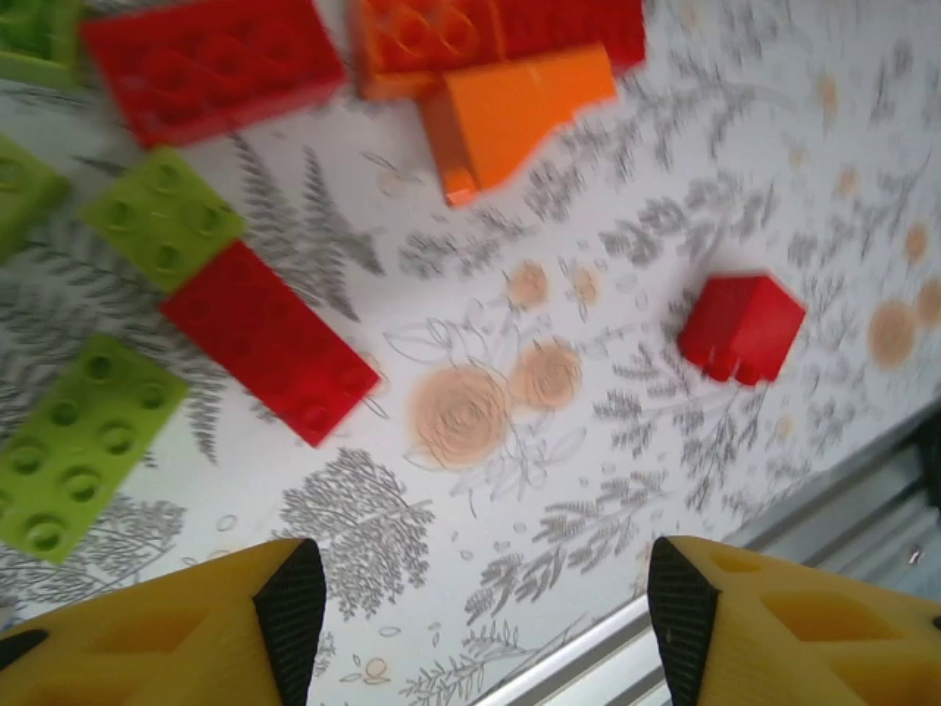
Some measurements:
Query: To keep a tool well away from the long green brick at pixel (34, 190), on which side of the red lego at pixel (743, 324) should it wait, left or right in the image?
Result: right
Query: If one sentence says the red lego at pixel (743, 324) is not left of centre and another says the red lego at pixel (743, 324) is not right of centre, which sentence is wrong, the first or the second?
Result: the second
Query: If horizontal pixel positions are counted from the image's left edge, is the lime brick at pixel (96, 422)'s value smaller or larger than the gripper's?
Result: smaller
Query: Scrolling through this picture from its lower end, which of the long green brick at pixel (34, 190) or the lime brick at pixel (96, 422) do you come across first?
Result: the lime brick
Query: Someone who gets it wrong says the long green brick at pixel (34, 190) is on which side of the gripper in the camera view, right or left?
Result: right
